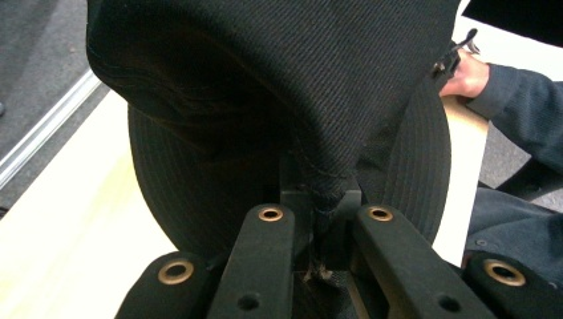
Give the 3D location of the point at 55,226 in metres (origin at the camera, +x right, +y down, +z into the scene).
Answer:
(-0.316, 0.093, 0.398)

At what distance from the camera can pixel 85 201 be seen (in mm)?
412

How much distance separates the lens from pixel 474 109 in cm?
47.1

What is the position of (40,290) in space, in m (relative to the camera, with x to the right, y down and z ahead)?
(-0.310, 0.168, 0.368)

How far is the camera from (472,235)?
42.0 centimetres

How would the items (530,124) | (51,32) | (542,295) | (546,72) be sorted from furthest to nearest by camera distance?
(51,32)
(546,72)
(530,124)
(542,295)

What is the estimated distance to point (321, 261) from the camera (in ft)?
0.285

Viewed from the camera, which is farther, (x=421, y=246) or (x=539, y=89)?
(x=539, y=89)

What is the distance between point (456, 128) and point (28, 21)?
182.4 centimetres

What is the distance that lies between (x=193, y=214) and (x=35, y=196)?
1.363 ft

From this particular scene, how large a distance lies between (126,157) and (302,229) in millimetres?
430

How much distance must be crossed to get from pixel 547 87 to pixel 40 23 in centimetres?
187.3

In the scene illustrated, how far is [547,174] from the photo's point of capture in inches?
20.74

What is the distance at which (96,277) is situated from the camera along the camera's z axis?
375 millimetres

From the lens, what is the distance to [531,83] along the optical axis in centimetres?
43.6

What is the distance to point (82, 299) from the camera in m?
0.365

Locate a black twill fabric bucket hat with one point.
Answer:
(279, 100)

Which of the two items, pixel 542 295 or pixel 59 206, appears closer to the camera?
pixel 542 295
